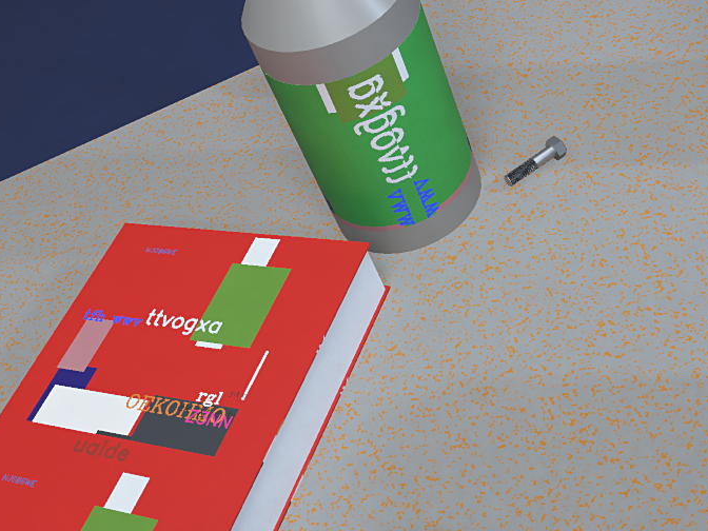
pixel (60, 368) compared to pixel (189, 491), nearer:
pixel (189, 491)
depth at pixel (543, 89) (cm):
55.5
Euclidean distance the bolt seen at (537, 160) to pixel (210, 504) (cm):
21.1
